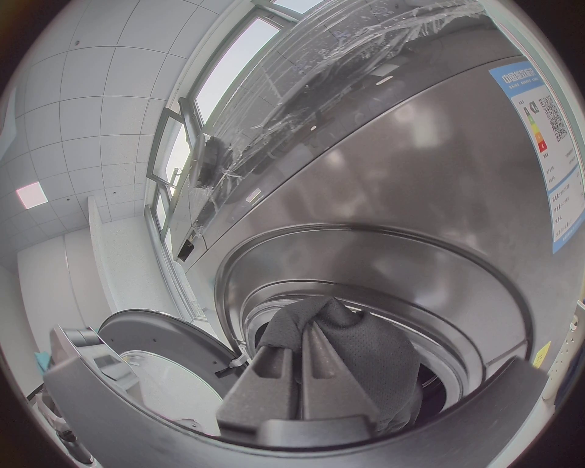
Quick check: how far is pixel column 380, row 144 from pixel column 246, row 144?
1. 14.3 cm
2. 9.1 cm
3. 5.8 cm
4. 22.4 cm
2.
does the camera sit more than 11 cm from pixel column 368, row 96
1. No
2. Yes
1.
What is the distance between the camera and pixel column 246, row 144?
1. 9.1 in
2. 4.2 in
2.
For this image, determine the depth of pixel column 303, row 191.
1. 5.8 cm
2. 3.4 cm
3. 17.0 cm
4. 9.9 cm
4.
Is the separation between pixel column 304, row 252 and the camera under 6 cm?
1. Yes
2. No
2.
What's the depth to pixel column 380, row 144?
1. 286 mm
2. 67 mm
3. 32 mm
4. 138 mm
2.
